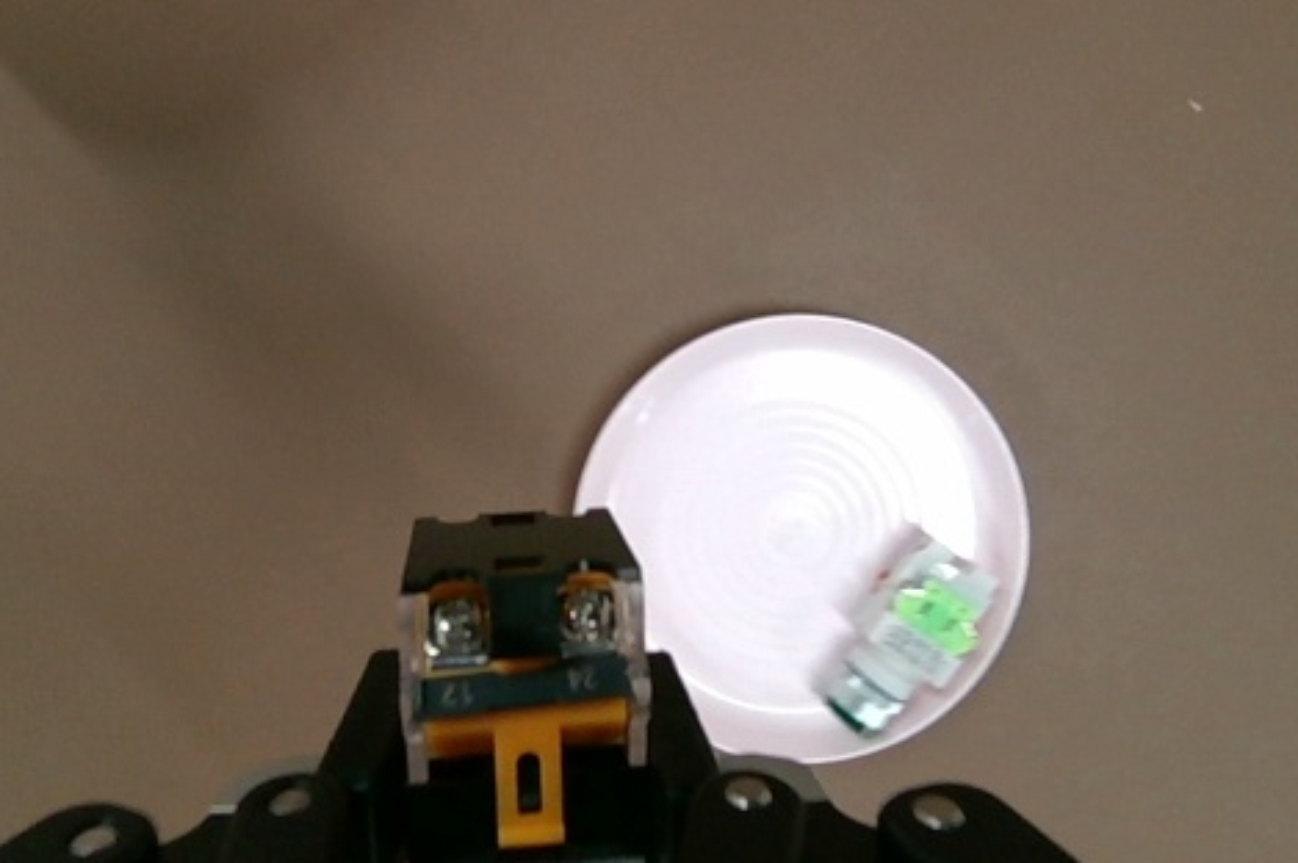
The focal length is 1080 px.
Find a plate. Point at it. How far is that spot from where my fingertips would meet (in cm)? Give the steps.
Where the fingertips would meet: at (525, 706), depth ≈ 16.4 cm
Plate: at (790, 449), depth ≈ 44.7 cm
Forward = object depth - fingertip depth = 44.7 - 16.4 = 28.3 cm
Right of the fingertips ≈ 9.2 cm
Down from the fingertips ≈ -0.4 cm
Distance = sqrt(forward^2 + right^2 + down^2) = sqrt(28.3^2 + 9.2^2 + (-0.4)^2) = 29.8 cm
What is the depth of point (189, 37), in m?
0.453
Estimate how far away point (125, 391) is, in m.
0.457
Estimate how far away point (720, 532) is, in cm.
44.8
